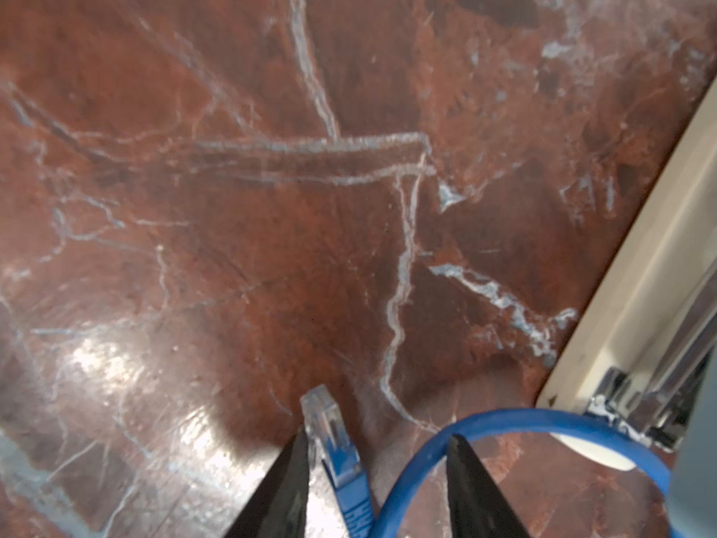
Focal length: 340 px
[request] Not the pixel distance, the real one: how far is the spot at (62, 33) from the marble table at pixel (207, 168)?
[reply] 3.7 centimeters
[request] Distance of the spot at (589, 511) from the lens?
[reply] 12.8 centimeters
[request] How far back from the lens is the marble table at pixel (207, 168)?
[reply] 8.4 centimeters
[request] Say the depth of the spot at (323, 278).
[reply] 9.4 centimeters
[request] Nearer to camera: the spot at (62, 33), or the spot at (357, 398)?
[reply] The spot at (62, 33)
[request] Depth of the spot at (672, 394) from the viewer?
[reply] 9.4 centimeters
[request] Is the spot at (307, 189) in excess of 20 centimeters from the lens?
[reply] No
